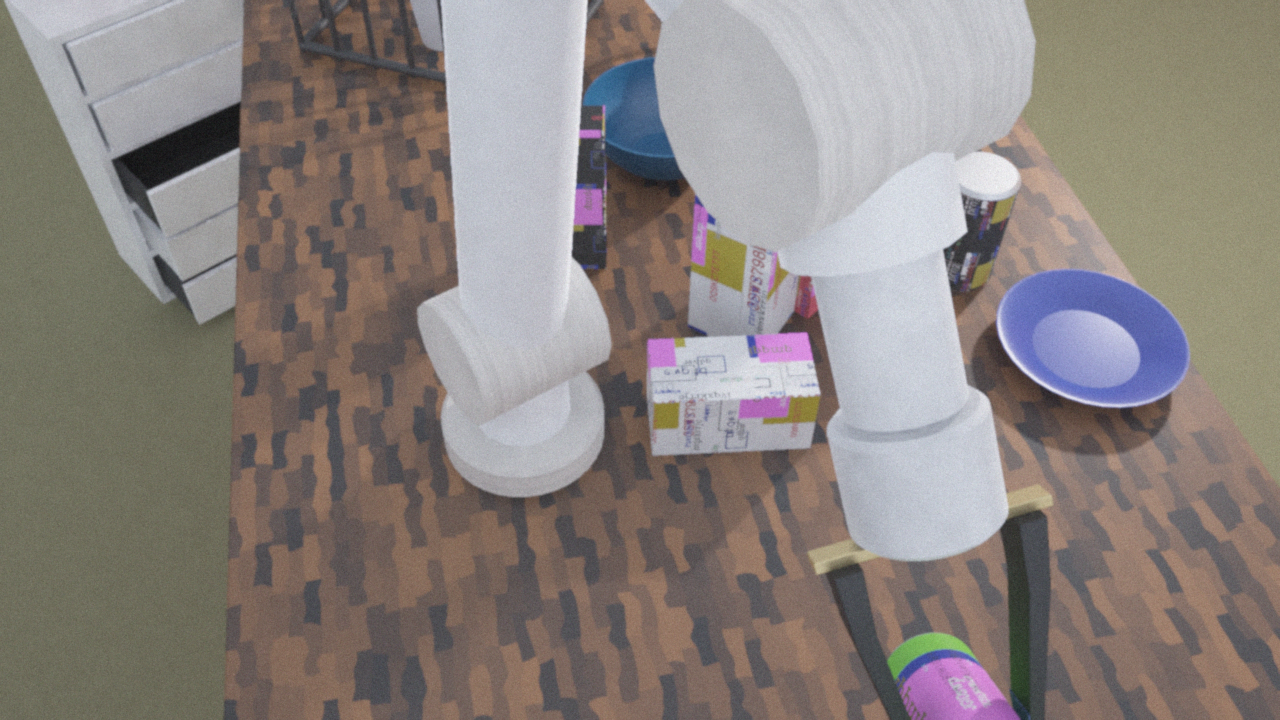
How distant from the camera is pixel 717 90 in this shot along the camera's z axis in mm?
445

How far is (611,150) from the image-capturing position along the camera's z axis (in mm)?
1155

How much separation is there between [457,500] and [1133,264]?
1818 mm

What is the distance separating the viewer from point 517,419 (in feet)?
2.989

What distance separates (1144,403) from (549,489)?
51.1 cm

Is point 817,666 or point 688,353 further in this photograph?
point 688,353

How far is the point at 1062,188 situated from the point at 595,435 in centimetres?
59.3

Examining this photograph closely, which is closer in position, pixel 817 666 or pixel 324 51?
pixel 817 666

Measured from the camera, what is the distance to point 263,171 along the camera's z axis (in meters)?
1.215

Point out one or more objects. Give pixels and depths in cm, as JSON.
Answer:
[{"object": "box", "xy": [731, 393], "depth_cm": 92.8}, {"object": "plate", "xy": [1093, 338], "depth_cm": 106.1}]

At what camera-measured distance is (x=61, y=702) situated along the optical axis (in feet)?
5.570

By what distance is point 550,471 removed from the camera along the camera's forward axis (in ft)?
3.033

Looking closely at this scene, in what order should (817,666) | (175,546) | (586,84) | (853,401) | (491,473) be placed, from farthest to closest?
(175,546) → (586,84) → (491,473) → (817,666) → (853,401)

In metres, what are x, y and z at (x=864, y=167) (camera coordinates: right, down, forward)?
(0.083, -0.071, 0.426)

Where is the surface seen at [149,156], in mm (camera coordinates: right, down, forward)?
(-889, -369, 2098)

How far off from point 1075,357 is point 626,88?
54.0 cm

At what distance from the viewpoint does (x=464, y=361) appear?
0.835m

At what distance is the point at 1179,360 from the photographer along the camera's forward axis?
3.357 feet
